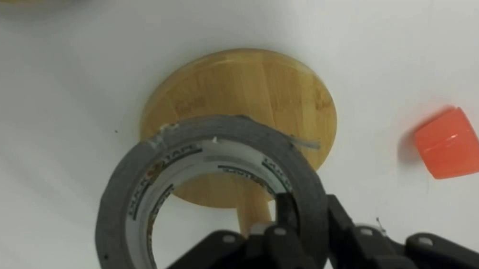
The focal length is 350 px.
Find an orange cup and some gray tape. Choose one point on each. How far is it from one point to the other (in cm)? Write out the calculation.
Orange cup: at (448, 143), depth ≈ 29.5 cm
Gray tape: at (217, 143), depth ≈ 16.4 cm
Difference in the image plane ≈ 18.7 cm
Depth difference = 29.5 - 16.4 = 13.1 cm
Straight-line distance = √(difference in the image plane² + depth difference²) = √(18.7² + 13.1²) = 22.8 cm
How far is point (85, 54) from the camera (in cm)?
23.7
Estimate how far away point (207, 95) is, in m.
0.26
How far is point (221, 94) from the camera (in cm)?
25.9
